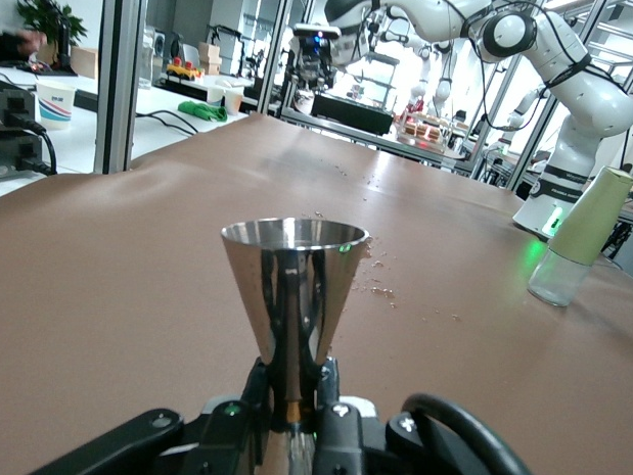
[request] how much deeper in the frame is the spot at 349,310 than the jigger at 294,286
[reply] approx. 35.1 centimeters
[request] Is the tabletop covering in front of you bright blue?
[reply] No, it's brown.
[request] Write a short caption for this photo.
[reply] A robot gripper holds a shiny metal jigger above a brown-covered table in a lab.
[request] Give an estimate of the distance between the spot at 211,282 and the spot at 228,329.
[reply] approx. 8.4 centimeters
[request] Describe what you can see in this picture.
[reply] Your black gripper is holding a shiny metal double-cone cup over a brown-covered table with small droplets or bits scattered on it, while a bottle with a pale green upper part and a white robot arm are on the right and a cluttered lab is behind.
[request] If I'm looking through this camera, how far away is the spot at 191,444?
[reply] approx. 11.1 centimeters
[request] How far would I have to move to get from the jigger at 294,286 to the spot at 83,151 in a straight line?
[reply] approx. 78.4 centimeters
